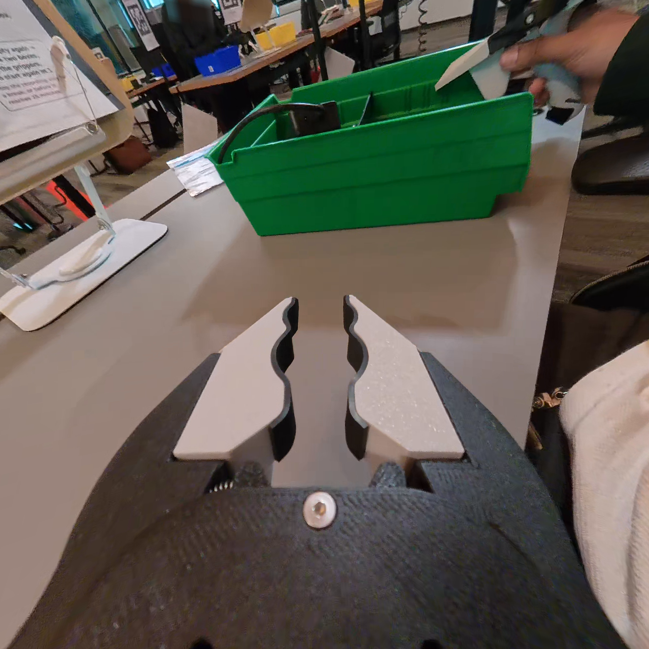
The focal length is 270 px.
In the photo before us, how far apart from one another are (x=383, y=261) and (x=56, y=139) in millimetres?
364

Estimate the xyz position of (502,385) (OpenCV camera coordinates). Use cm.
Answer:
(11.1, 3.8, 17.0)

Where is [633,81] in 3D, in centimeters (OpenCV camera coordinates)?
(28.6, -22.5, 25.2)

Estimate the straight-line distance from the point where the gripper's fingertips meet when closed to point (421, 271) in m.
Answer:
0.134

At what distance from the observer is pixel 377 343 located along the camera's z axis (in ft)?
0.324

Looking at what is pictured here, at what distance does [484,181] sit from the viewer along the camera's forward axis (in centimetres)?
24.3

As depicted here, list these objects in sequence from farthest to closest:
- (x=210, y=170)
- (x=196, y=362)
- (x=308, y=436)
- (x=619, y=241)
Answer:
(x=619, y=241), (x=210, y=170), (x=196, y=362), (x=308, y=436)

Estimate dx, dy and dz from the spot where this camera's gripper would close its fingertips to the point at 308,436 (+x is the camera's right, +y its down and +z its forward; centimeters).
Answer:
(-1.1, 8.8, 2.5)

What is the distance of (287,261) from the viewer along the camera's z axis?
305mm

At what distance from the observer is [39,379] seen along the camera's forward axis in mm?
273

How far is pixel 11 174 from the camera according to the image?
266 mm

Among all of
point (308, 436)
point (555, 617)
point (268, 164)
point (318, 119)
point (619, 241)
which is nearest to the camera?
point (555, 617)

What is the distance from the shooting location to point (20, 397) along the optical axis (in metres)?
0.264

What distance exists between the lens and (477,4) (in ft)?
3.656

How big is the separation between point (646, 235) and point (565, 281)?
0.414m

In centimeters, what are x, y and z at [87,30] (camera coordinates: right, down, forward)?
(-380.7, -471.8, 436.6)

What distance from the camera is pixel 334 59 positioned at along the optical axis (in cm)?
252.7

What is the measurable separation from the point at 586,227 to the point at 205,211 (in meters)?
1.571

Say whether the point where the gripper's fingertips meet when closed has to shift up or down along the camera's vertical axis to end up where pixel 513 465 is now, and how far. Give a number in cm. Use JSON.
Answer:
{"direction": "down", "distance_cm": 4.6}

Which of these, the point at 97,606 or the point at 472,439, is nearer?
the point at 97,606

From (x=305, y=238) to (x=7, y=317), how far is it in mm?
411

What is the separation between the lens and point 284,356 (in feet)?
0.332

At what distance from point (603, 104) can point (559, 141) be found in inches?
2.17

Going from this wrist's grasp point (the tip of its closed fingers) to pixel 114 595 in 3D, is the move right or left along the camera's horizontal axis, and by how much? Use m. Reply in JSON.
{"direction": "left", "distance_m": 0.031}

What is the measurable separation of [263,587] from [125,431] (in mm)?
228

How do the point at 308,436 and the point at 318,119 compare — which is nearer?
the point at 308,436

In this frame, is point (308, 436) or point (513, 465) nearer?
point (513, 465)
